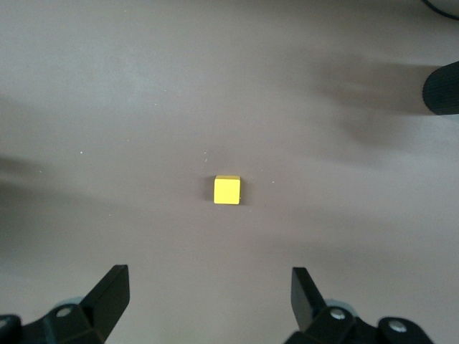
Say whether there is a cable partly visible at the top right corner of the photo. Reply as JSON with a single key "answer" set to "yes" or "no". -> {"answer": "yes"}
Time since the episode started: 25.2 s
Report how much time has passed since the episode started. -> 25.2 s
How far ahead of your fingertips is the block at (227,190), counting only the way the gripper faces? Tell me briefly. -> Around 14.7 inches to go.
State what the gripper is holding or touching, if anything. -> Nothing
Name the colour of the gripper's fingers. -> Black
